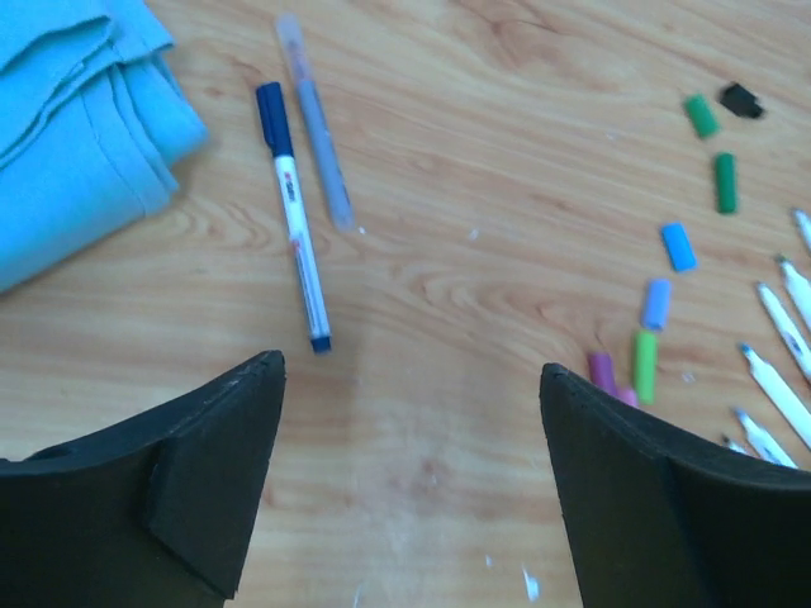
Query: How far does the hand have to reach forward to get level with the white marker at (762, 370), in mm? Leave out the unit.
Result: 98
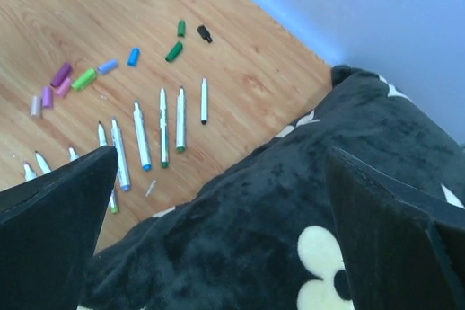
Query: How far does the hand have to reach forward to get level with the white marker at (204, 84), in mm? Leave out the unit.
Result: 334
